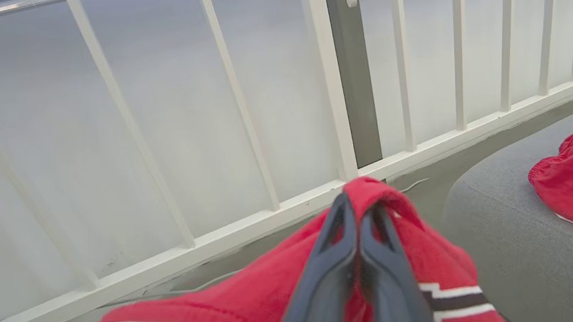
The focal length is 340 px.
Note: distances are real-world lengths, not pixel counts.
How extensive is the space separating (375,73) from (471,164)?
471 millimetres

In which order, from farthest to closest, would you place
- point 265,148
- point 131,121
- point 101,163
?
point 265,148 → point 101,163 → point 131,121

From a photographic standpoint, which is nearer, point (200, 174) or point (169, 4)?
point (169, 4)

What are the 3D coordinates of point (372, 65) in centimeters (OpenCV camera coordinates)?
(25.5, -28.6, 98.8)

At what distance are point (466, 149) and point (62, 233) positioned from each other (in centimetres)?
122.2

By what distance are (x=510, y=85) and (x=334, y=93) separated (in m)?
0.61

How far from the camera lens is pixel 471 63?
985mm

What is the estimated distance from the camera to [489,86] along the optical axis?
1.04m

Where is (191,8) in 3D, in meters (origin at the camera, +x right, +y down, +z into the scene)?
(-0.219, -0.358, 0.855)

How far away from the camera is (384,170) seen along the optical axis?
86.6 cm

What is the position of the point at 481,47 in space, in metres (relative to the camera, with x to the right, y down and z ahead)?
(0.609, -0.360, 0.983)

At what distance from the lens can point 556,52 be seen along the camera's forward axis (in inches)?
42.08

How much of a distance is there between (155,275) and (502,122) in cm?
104.5

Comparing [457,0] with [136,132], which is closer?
[136,132]

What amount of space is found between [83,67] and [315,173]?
652mm

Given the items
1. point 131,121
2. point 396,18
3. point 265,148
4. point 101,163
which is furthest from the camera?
point 265,148

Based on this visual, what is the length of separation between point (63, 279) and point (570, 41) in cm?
174.8

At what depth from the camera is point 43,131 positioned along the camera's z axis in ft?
2.70

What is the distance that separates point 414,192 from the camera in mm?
1026

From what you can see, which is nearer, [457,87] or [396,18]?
[396,18]

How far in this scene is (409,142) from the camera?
0.88 meters

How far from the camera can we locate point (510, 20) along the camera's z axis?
2.840 ft

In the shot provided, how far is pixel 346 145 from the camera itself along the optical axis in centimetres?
80.8
